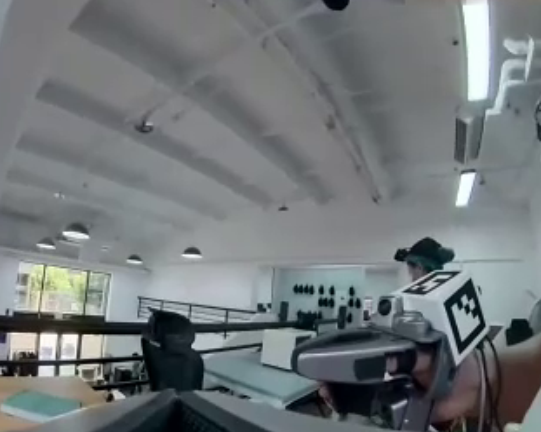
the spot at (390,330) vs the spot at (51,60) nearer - The spot at (390,330).
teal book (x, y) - (44,406)
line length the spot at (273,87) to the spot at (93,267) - 5.01 m.
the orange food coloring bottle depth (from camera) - Not in this picture.
